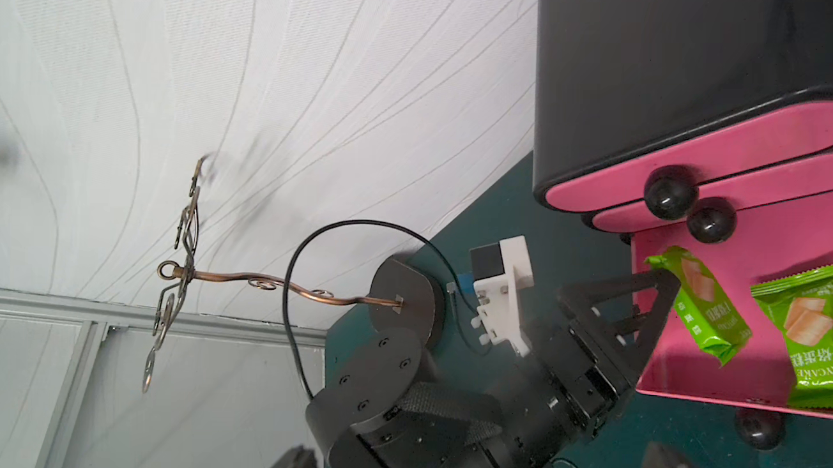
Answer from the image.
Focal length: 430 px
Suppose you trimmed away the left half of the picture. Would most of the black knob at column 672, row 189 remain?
yes
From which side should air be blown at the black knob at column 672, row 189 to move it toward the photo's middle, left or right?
right
